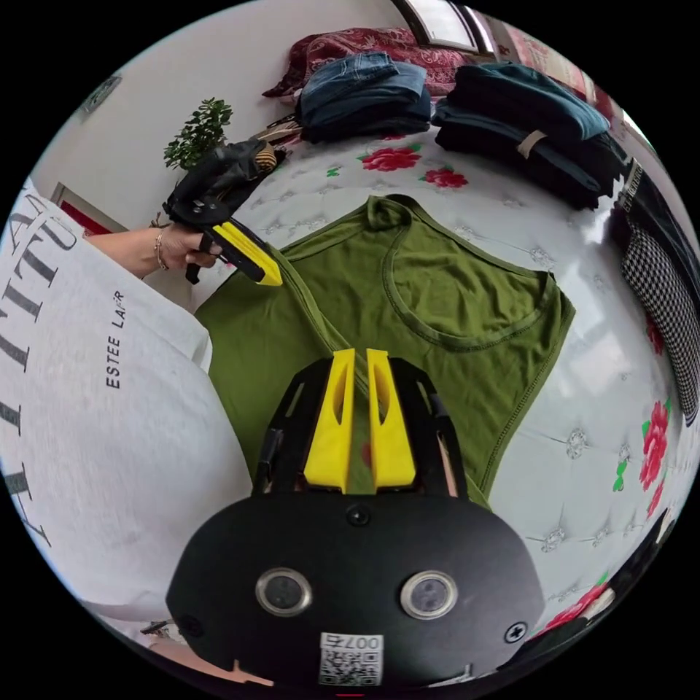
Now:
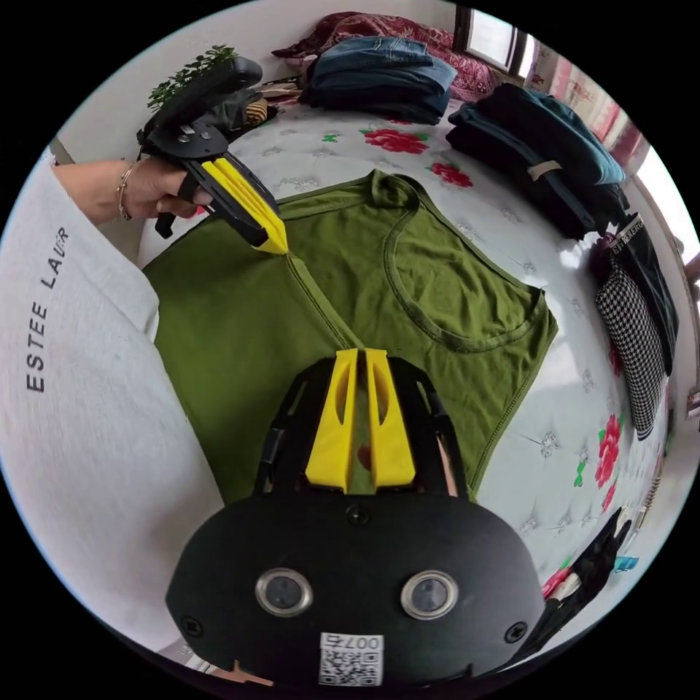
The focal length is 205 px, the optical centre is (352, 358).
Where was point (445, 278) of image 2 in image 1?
[441, 283]
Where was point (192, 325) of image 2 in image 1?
[237, 351]
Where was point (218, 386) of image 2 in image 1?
[257, 397]
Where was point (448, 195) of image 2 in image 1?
[443, 199]
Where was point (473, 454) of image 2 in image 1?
[481, 455]
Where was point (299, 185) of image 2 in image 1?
[311, 225]
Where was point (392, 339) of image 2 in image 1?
[392, 347]
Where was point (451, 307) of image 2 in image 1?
[448, 309]
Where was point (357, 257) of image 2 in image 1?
[360, 280]
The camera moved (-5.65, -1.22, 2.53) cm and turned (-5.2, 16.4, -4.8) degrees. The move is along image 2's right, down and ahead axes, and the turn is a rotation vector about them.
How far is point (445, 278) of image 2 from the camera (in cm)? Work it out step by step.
Same point in image 1: (441, 283)
Lens distortion: too large to triangulate
Estimated depth ≈ 20.7 cm
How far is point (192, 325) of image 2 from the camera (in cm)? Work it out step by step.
Same point in image 1: (237, 351)
Lens distortion: too large to triangulate
Estimated depth ≈ 19.5 cm
